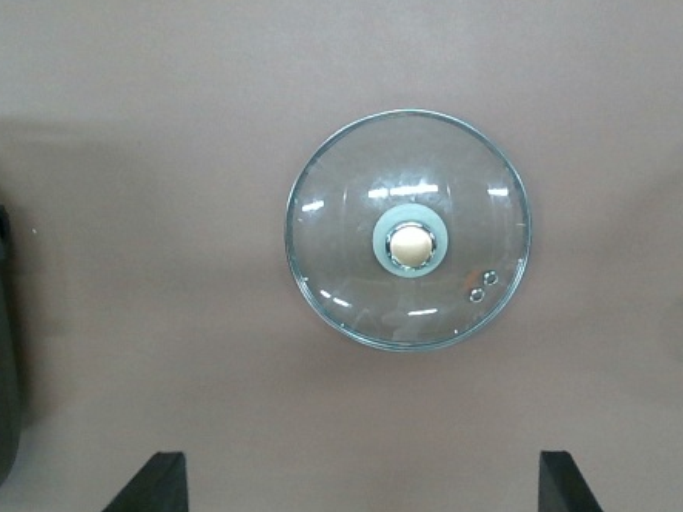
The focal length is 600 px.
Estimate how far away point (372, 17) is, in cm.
55.0
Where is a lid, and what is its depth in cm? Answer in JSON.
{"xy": [409, 221], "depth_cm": 54.6}
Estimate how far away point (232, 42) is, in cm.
55.3
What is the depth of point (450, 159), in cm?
57.4
